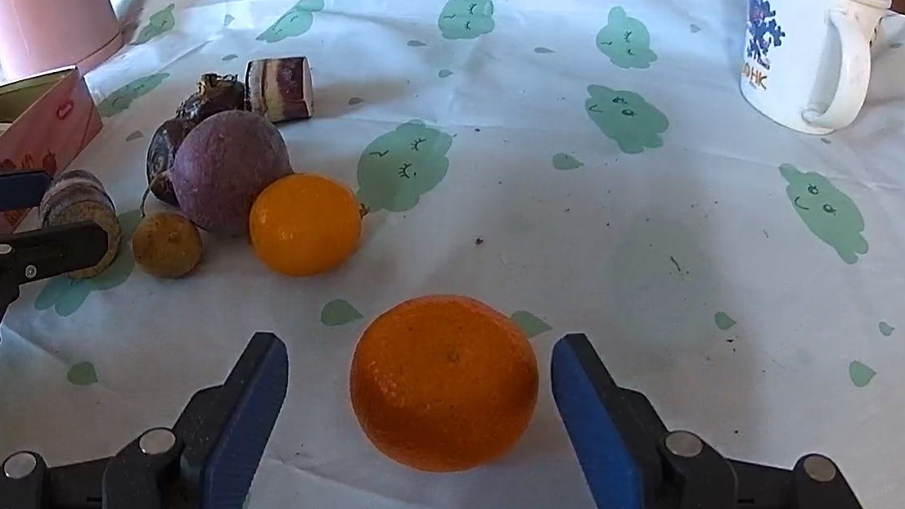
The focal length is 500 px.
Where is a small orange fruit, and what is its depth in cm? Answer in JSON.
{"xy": [444, 372], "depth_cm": 11.0}
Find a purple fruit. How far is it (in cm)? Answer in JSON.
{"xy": [231, 155], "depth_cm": 17.4}
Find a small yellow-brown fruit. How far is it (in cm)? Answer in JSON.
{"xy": [167, 240], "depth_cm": 17.4}
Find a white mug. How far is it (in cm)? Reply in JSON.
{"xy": [812, 15], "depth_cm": 18.9}
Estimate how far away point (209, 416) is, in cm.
7.9
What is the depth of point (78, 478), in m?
0.062
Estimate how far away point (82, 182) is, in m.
0.187
